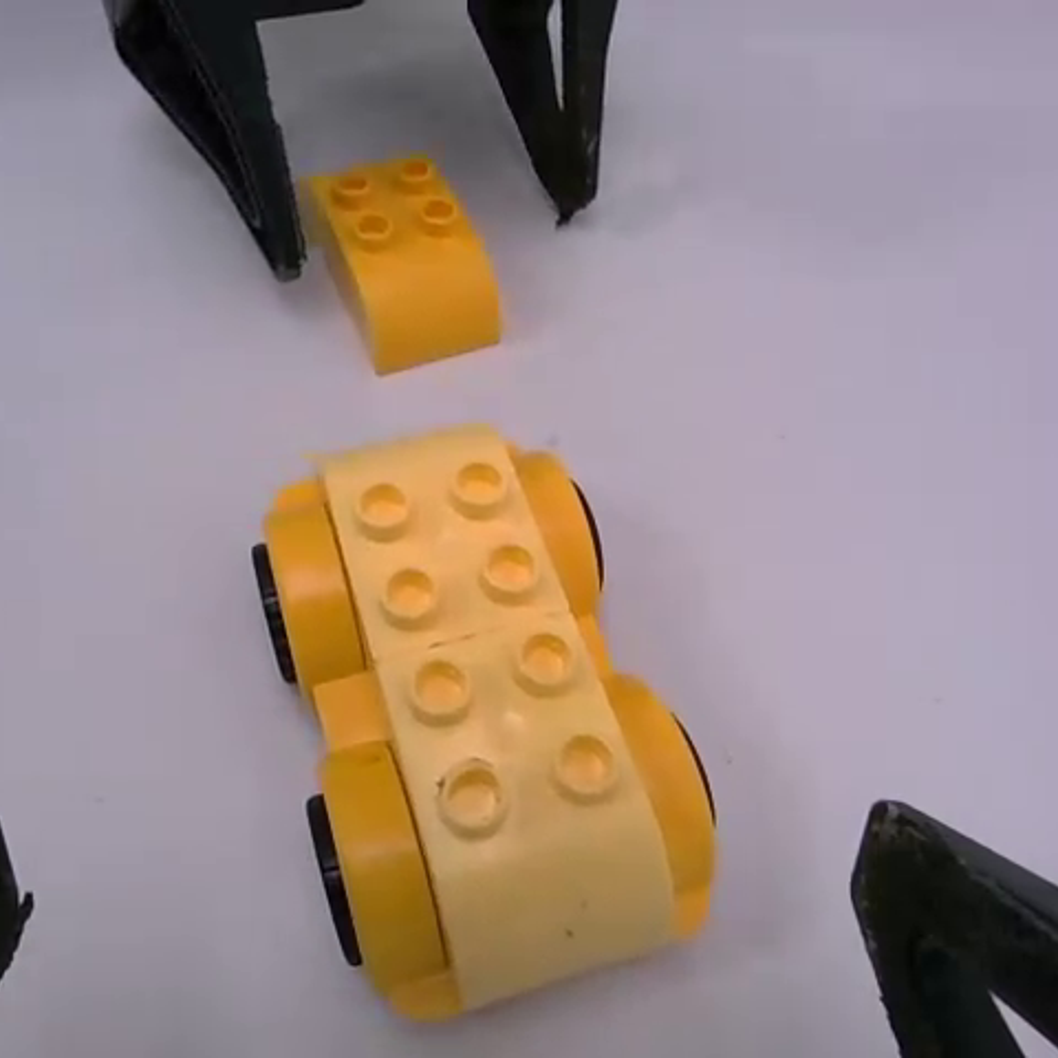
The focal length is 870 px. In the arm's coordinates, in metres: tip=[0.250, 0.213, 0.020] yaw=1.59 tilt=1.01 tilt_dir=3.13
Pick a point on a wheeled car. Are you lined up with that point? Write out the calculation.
Wheeled car: pixel (483, 730)
Where the gripper would land, going straight down: (431, 892)
Offset right in the image ≈ 0.007 m
Offset up in the image ≈ 0.021 m
Image right, in the arm's axes = (cos(yaw), sin(yaw)) = (cos(1.59), sin(1.59)) = (-0.019, 1.000)
Image up, in the arm's axes = (-sin(yaw), cos(yaw)) = (-1.000, -0.019)
Move = offset right * image right + offset up * image up = 0.007 * (-0.019, 1.000) + 0.021 * (-1.000, -0.019) = (-0.021, 0.007) m
Goal = tip + move = (0.250, 0.213) + (-0.021, 0.007) = (0.229, 0.220) m
Distance to move = sqrt((-0.021)^2 + 0.007^2) = 0.022 m
Lined up (within 0.02 m)? 0.022 >= 0.02, so no
